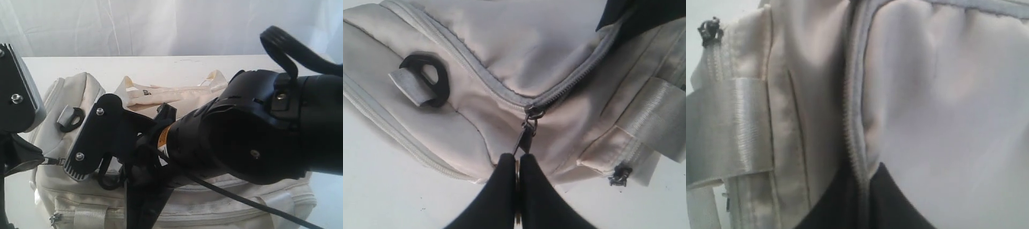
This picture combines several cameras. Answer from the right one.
What left-right and up-down translation of the end effector aligns it with the white webbing strap near column 724, row 130, leaving depth alone (mm)? Digits only. Count right and down as positive. Answer: -54, -22
What forward advance puts the fingertips level with the white webbing strap near column 724, row 130 (mm)? Digits only. Answer: 9
